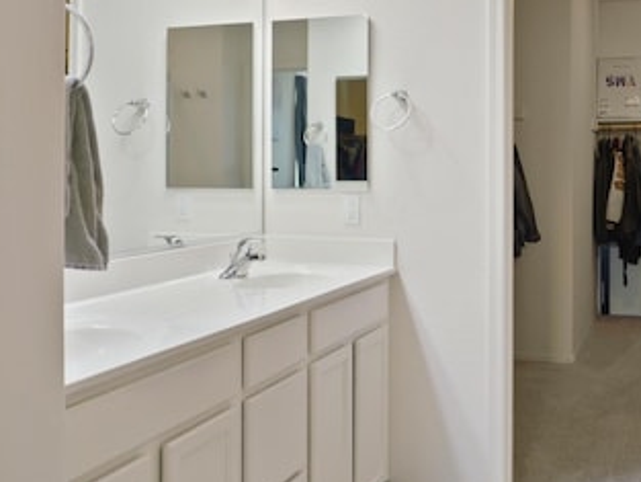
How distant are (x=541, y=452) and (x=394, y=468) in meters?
0.81

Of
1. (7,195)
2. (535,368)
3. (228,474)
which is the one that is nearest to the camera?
(7,195)

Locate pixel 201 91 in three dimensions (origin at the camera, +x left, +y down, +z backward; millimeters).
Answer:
(417, -535, -2722)

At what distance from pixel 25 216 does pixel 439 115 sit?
1.99 m

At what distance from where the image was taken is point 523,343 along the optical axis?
5.07 m

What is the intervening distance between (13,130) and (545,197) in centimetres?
447

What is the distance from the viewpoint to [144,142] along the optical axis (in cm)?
243

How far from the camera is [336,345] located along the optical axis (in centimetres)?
246

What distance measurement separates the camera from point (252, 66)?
303 centimetres

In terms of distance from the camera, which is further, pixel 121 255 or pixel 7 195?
pixel 121 255

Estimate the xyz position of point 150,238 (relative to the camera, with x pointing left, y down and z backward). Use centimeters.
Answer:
(54, -1, -251)

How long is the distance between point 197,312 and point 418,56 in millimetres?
1325

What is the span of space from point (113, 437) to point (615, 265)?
5.69 meters

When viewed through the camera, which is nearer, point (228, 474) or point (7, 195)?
point (7, 195)

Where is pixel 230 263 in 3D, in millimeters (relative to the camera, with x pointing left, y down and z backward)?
(317, 76, -2793)

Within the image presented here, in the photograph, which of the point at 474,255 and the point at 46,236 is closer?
the point at 46,236

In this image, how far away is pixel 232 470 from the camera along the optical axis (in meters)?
1.92

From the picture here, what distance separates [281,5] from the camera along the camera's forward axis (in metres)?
3.04

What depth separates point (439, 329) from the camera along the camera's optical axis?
285 centimetres

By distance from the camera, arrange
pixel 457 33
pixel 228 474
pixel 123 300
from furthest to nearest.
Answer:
1. pixel 457 33
2. pixel 123 300
3. pixel 228 474

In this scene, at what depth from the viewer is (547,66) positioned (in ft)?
16.2

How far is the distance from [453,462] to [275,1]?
75.8 inches

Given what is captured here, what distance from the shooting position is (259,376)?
202 centimetres
